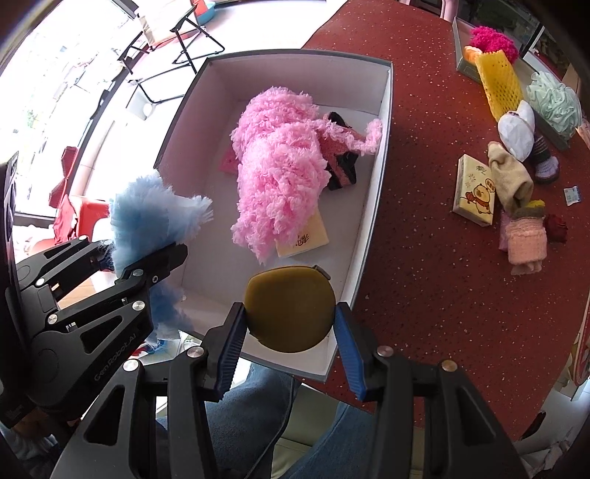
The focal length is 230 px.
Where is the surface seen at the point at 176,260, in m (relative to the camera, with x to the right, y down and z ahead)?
(-0.072, 0.006, 0.131)

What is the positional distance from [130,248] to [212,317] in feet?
0.37

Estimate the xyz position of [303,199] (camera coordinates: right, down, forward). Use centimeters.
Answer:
(0.9, -3.6, 15.3)

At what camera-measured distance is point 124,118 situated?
922 millimetres

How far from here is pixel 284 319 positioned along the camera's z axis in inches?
4.16

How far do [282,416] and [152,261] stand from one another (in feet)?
0.98

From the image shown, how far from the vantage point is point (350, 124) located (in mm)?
218

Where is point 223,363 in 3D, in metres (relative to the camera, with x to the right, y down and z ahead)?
(-0.024, 0.040, 0.072)

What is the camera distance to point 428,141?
203 mm

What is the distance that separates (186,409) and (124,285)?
0.08 meters

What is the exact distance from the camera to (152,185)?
0.11m

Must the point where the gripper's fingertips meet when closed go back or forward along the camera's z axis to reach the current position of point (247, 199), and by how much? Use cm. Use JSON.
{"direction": "forward", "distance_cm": 3.5}

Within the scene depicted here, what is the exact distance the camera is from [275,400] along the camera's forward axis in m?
0.29

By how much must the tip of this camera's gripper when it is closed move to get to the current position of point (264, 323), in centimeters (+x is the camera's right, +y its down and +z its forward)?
(-1.3, -0.1, -2.2)

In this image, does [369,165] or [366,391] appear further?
[369,165]

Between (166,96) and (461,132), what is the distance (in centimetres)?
135.5

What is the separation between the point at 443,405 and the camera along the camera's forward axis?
4.6 centimetres

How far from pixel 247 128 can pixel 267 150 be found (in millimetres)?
43

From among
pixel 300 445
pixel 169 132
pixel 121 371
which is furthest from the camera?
pixel 300 445

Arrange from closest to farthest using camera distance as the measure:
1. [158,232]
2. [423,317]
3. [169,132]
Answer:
[158,232] < [169,132] < [423,317]

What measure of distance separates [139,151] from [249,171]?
1.18 m

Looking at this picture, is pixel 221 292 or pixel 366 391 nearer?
pixel 366 391

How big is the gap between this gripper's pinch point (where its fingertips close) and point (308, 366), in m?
0.05

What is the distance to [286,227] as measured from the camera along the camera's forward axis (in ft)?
0.51

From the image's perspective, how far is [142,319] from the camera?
0.08 metres

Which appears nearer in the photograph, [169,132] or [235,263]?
[169,132]

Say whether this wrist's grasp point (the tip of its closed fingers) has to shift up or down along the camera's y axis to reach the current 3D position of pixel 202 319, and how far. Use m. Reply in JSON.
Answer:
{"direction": "down", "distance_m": 0.024}
